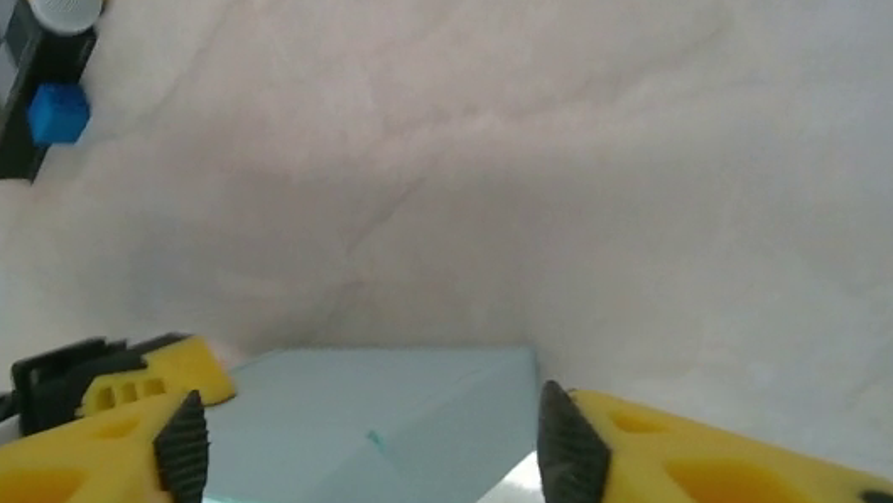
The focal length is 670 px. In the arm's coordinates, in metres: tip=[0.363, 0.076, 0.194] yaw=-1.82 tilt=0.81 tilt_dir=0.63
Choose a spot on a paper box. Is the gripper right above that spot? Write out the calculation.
Paper box: at (387, 461)
Where the gripper would land: (696, 280)
Gap right in the picture ~ -0.065 m
Gap up in the picture ~ -0.050 m
Picture right, in the arm's axes = (cos(yaw), sin(yaw)) = (cos(-1.82), sin(-1.82)) = (-0.247, -0.969)
Picture up, in the arm's axes = (-sin(yaw), cos(yaw)) = (0.969, -0.247)
Move = gap right * picture right + gap up * picture up = -0.065 * (-0.247, -0.969) + (-0.050) * (0.969, -0.247) = (-0.032, 0.075) m
Goal = tip + move = (0.363, 0.076) + (-0.032, 0.075) = (0.331, 0.151) m
Length of the move = sqrt((-0.032)**2 + 0.075**2) = 0.082 m
Lined up (within 0.02 m)? 0.082 >= 0.02, so no
